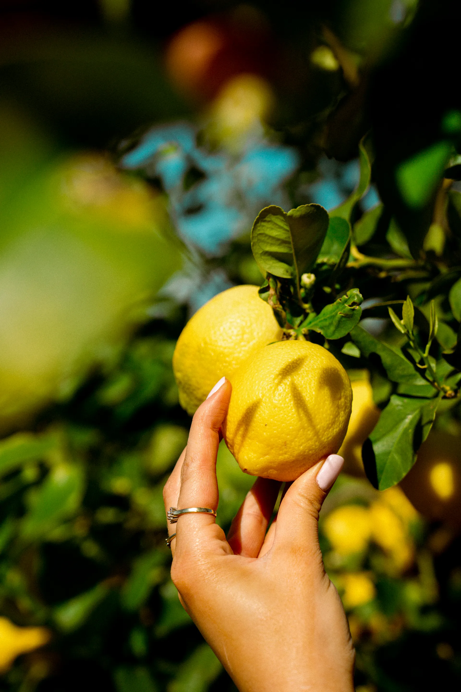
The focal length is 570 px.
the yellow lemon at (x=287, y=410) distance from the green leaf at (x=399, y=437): 2.5 in
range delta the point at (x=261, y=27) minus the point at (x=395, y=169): -4.2 in
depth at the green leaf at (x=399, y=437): 11.4 in
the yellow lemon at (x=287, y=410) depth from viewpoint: 10.7 in
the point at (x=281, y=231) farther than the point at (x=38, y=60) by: 6.0 in
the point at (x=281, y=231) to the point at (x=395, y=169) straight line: 2.3 in
